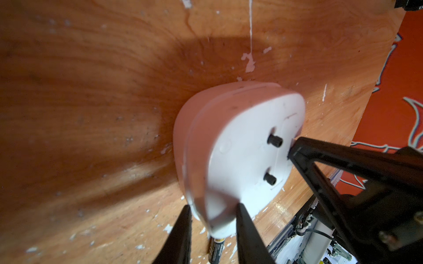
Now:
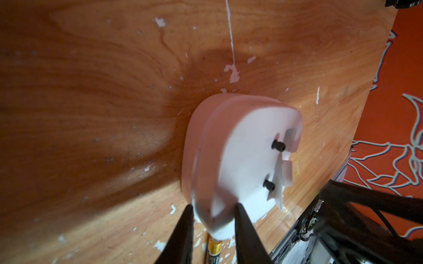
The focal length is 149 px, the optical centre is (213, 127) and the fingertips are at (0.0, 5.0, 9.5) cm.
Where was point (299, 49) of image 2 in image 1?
[311, 44]
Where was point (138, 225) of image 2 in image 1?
[151, 207]
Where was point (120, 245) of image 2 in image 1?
[133, 226]
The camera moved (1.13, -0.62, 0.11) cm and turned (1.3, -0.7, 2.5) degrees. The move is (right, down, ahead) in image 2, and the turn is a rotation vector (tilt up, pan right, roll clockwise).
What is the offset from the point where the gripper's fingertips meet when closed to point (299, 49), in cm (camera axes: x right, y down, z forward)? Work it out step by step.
Match in image 1: (311, 44)
Lens distortion: small
Corrected for the turn = (311, 44) rotated by (-1.3, 0.7, -2.5) degrees = (309, 44)
Disparity in x = 309 - 299 = 10 px
Pixels from centre = 309 - 213 = 96 px
Depth = (focal length * move right - pixels from centre * move ahead) / disparity = (149 * 1.13 - 96 * 0.11) / 10 = (168.37 - 10.56) / 10 = 157.81 / 10 = 15.8 cm
Right of the camera: about 9.1 cm
Down from the camera: about -7.8 cm
Offset = (right, down, depth) - fingertips = (9.1, -7.8, 15.8) - (0.0, 5.0, 9.5) = (9.1, -12.8, 6.3) cm
Between the fingers? no
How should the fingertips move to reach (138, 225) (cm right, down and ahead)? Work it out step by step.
Match in image 1: (151, 207)
Lens distortion: small
Corrected for the turn = (151, 207) rotated by (-1.3, 0.7, -2.5) degrees = (156, 214)
Disparity in x = 156 - 138 = 18 px
Pixels from centre = 156 - 213 = -57 px
Depth = (focal length * move right - pixels from centre * move ahead) / disparity = (149 * 1.13 - (-57) * 0.11) / 18 = (168.37 - (-6.27)) / 18 = 174.64 / 18 = 9.7 cm
Right of the camera: about -4.9 cm
Down from the camera: about 6.0 cm
Offset = (right, down, depth) - fingertips = (-4.9, 6.0, 9.7) - (0.0, 5.0, 9.5) = (-4.9, 1.0, 0.2) cm
Between the fingers? maybe
